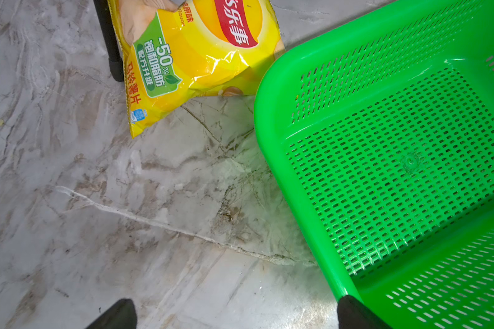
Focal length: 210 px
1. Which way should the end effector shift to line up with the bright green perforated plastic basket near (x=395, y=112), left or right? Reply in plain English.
In this image, the bright green perforated plastic basket near (x=395, y=112) sits on the gripper's right.
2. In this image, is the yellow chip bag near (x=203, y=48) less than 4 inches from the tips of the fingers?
no
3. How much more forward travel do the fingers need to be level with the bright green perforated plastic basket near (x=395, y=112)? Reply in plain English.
The along-axis distance from the fingertips to the bright green perforated plastic basket near (x=395, y=112) works out to 0.220 meters.
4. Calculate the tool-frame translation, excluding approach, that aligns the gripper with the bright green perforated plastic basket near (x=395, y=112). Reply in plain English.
To center the bright green perforated plastic basket near (x=395, y=112) on the tool axis, the gripper moves 0.207 meters to the right and 0.049 meters up.
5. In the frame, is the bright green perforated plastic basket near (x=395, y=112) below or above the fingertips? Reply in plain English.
In the frame, the bright green perforated plastic basket near (x=395, y=112) is above the fingertips.
